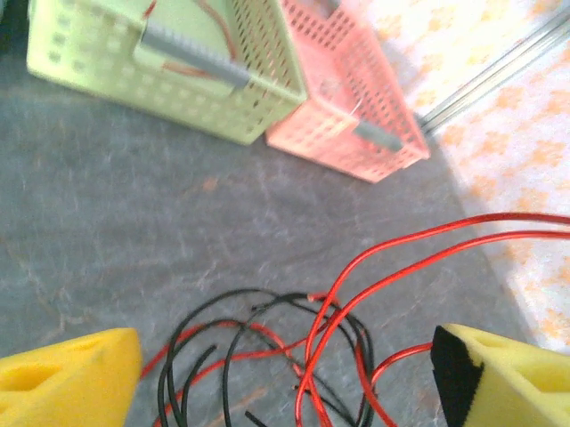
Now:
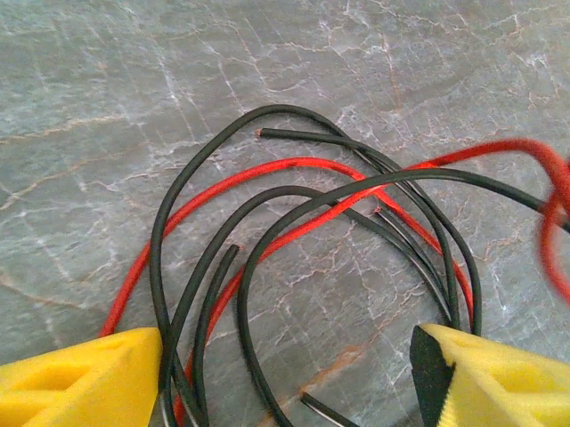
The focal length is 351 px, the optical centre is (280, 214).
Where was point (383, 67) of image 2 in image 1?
[283, 243]
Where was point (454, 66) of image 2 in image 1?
[321, 243]
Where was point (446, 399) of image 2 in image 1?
on the gripper
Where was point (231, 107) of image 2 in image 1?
[209, 260]
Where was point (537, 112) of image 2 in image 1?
[367, 270]
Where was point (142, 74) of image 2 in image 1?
[170, 242]
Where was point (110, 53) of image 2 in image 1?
[158, 232]
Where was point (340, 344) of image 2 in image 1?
[255, 386]
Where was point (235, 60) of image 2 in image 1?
[212, 237]
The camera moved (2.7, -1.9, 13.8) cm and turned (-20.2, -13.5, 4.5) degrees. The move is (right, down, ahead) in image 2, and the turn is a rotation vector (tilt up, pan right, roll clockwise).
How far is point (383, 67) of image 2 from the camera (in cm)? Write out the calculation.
Same point in image 1: (283, 243)
Lens distortion: small
Without the rotation = (283, 243) rotated by (20.2, 13.5, -4.5) degrees = (367, 111)
Parallax in y = 111 - 67 = 44 px
Pixels from centre = 111 - 214 = -103 px
Depth = (focal length × move down - pixels from centre × move ahead) / parallax = (351 × (-1.9) - (-103) × 13.8) / 44 = (-666.9 - (-1421.4)) / 44 = 754.5 / 44 = 17.1 cm
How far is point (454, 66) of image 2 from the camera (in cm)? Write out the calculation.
Same point in image 1: (321, 243)
Lens distortion: small
Without the rotation = (321, 243) rotated by (20.2, 13.5, -4.5) degrees = (410, 107)
Parallax in x = 410 - 454 = -44 px
Pixels from centre = 410 - 280 = 130 px
Depth = (focal length × move right - pixels from centre × move ahead) / parallax = (351 × 2.7 - 130 × 13.8) / (-44) = (947.7 - 1794) / (-44) = -846.3 / (-44) = 19.2 cm
